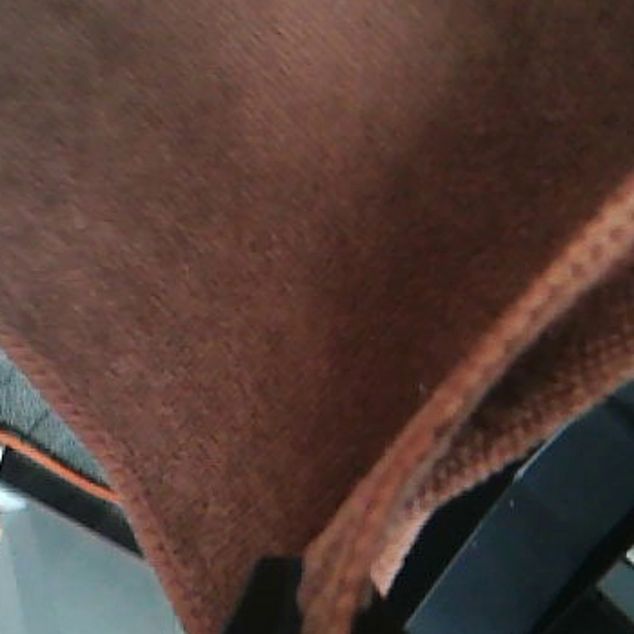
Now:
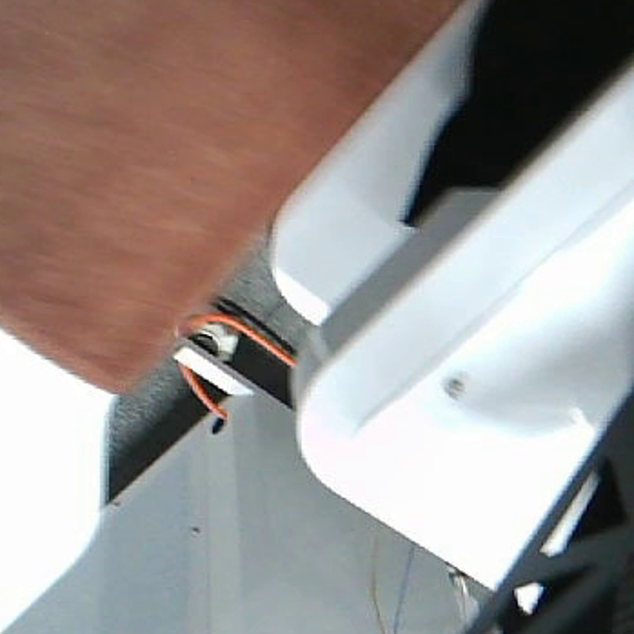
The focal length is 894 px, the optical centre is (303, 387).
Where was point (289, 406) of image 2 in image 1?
[70, 514]
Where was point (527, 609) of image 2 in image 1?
hidden
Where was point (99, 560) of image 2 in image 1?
out of view
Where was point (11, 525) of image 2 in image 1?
out of view
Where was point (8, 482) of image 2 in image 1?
out of view
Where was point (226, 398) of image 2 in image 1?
out of view
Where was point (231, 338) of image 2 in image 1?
out of view
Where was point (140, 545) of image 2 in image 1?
out of view
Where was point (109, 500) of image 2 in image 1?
out of view
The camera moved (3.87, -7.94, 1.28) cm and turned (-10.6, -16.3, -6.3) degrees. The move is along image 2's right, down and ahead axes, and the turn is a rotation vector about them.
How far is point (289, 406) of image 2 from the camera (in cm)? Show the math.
Same point in image 1: (70, 514)
Lens distortion: small
Without the rotation = (70, 514) rotated by (10.6, 16.3, 6.3) degrees = (327, 334)
Shift in y = 334 - 406 = -72 px
Pixels from centre = 334 - 387 = -53 px
Depth = (focal length * move down - pixels from centre * move ahead) / shift = (894 * (-7.94) - (-53) * 1.28) / (-72) = (-7098.36 - (-67.84)) / (-72) = -7030.52 / (-72) = 97.6 cm
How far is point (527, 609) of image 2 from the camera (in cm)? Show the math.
Same point in image 1: hidden, so can't triangulate
Depth by eye ≈ 36.0 cm
